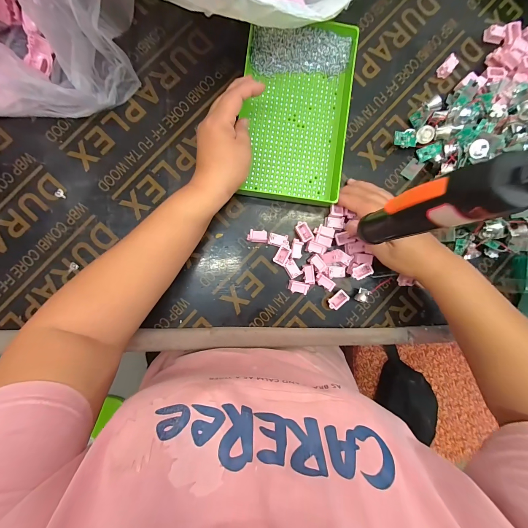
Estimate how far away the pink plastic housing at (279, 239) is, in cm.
38.6
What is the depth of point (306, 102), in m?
0.355
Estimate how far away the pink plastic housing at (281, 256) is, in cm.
38.5
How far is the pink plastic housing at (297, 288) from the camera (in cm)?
38.6
